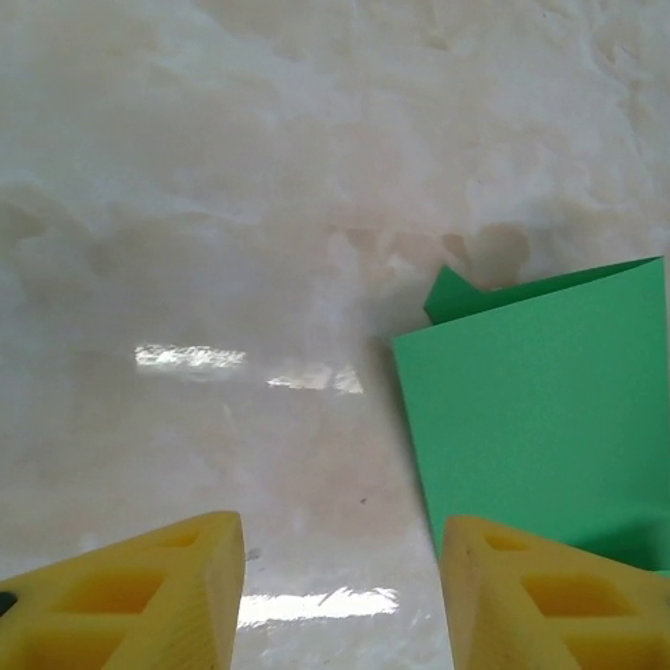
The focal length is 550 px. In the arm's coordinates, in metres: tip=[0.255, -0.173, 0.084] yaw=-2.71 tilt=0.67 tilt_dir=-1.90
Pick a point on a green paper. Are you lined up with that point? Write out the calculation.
Green paper: pixel (536, 383)
Spot straight below the gripper: (222, 461)
Error right in the picture ≈ 0.093 m
Error up in the picture ≈ 0.021 m
Picture right, in the arm's axes = (cos(yaw), sin(yaw)) = (cos(-2.71), sin(-2.71)) = (-0.908, -0.418)
Picture up, in the arm's axes = (-sin(yaw), cos(yaw)) = (0.418, -0.908)
Move = error right × picture right + error up × picture up = 0.093 × (-0.908, -0.418) + 0.021 × (0.418, -0.908) = (-0.076, -0.058) m
Target = tip + move = (0.255, -0.173) + (-0.076, -0.058) = (0.179, -0.231) m
Distance to move = √((-0.076)² + (-0.058)²) = 0.096 m
Lined up (within 0.02 m)? 0.096 ≥ 0.02, so no
